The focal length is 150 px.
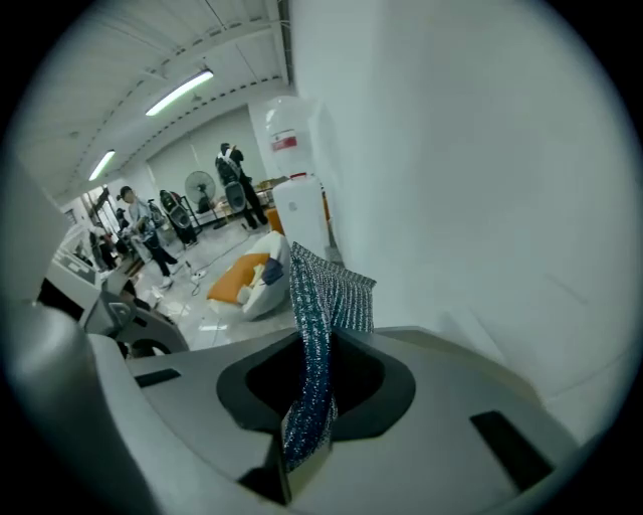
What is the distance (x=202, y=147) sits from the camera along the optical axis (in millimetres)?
2617

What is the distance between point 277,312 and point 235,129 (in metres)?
3.887

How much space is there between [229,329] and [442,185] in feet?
4.720

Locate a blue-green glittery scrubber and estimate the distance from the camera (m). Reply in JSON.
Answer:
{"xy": [312, 333], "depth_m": 0.091}

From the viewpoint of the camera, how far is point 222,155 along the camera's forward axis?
1.711 metres

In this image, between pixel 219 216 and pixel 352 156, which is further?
pixel 219 216

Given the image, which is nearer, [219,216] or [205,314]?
[205,314]

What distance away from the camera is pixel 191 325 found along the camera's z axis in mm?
1110

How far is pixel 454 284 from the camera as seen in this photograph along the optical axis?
0.179 metres

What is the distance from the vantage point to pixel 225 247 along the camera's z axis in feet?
7.396

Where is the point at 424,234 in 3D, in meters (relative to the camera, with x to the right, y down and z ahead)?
(0.176, -0.032, 0.230)

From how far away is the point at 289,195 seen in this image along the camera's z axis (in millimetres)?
918

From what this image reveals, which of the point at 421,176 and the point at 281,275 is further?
the point at 281,275

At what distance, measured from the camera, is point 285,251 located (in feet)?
3.622

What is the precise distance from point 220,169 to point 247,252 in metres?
1.451

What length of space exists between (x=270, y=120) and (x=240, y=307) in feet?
3.861

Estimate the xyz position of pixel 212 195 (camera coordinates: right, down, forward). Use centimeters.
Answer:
(-259.2, -138.0, 302.7)

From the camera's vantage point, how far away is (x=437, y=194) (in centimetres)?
17.6
